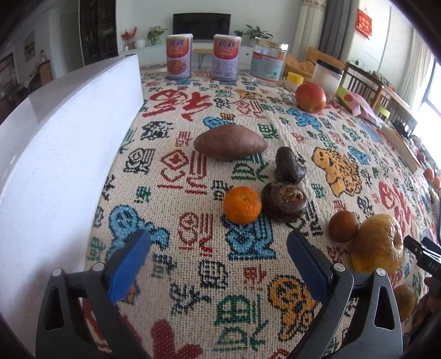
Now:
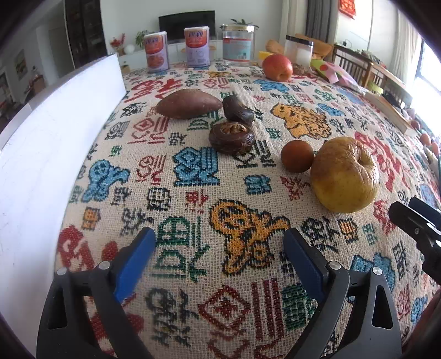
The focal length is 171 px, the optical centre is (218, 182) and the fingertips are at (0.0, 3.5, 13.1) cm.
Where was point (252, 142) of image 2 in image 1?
[305, 209]
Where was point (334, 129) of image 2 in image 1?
[364, 181]
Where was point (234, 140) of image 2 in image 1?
[294, 211]
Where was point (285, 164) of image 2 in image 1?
[333, 235]
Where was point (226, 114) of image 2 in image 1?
[281, 170]
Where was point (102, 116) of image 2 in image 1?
[119, 136]
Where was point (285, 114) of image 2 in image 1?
[325, 164]
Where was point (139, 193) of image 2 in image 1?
[188, 266]
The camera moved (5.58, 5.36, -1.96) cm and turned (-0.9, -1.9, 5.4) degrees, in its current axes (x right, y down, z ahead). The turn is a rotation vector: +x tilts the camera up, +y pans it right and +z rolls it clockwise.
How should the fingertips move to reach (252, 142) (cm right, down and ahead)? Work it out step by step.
Match in image 1: (305, 209)
Lens distortion: too large to triangulate
Depth ~ 16.0 cm
Right of the camera ~ 3.3 cm
Down from the camera ~ -3.9 cm
From the fingertips = (right, down, depth) - fingertips = (3.3, -3.9, 16.0) - (0.0, 3.5, 13.1) = (3.3, -7.4, 2.9) cm
Is that point where the fingertips would close? no
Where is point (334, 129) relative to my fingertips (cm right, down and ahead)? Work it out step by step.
Match in image 1: (364, 181)
Lens distortion: too large to triangulate
Depth ~ 20.4 cm
Right of the camera ~ 17.5 cm
Down from the camera ~ -8.0 cm
From the fingertips = (right, down, depth) - fingertips = (17.5, -8.0, 20.4) - (0.0, 3.5, 13.1) = (17.5, -11.5, 7.3) cm
Is that point where the fingertips would close? no
